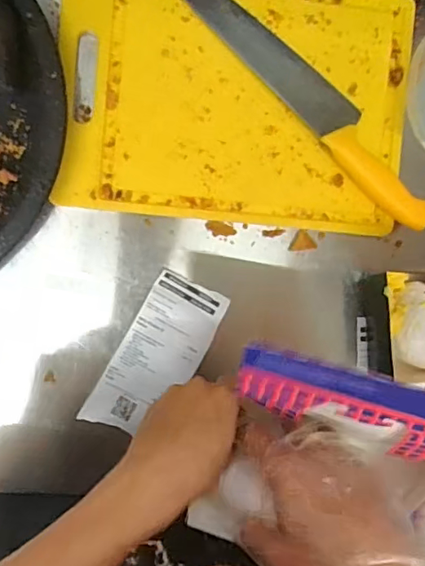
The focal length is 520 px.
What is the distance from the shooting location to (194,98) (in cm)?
49.6

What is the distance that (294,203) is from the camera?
0.523 meters

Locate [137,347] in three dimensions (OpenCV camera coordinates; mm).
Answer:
(-73, 63, 502)

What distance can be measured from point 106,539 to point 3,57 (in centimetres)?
37.2

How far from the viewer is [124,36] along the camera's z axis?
482 mm

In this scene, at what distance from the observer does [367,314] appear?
54.9 cm

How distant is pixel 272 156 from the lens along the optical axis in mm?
511

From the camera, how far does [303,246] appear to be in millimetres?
538

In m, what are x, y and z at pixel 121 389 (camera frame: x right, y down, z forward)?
(-0.089, 0.105, 0.506)

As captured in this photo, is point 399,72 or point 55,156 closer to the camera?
point 55,156

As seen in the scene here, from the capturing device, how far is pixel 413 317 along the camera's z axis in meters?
0.510

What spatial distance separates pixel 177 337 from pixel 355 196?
230mm

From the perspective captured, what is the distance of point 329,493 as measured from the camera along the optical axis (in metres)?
0.344

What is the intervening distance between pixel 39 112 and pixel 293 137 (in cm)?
24.0

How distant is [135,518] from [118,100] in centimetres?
36.4

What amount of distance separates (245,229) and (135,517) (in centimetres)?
29.6

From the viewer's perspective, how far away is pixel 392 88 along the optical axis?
52.5 centimetres

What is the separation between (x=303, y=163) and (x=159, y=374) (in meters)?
0.254

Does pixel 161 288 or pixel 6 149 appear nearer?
pixel 6 149

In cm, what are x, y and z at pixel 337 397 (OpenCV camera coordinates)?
(8.3, 7.6, 34.7)
